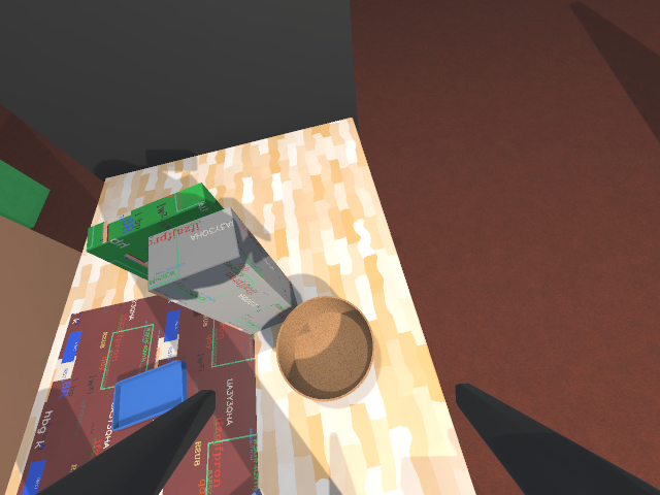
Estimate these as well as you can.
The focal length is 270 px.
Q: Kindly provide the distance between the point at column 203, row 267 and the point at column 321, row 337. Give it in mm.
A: 193mm
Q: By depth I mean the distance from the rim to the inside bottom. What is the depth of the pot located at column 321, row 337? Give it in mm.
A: 47mm
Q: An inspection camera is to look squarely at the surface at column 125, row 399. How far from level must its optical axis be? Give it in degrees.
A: 88 deg
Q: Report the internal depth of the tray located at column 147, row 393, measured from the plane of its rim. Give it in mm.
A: 8mm
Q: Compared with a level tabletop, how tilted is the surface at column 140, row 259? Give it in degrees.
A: 90 deg
